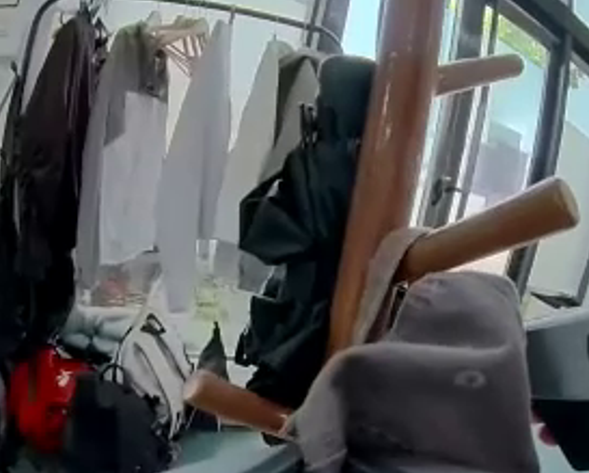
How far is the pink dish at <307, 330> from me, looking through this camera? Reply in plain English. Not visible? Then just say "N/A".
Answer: N/A
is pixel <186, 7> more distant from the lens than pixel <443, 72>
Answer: yep
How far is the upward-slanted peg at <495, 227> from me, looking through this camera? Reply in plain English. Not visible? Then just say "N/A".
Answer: Around 10.1 centimetres.
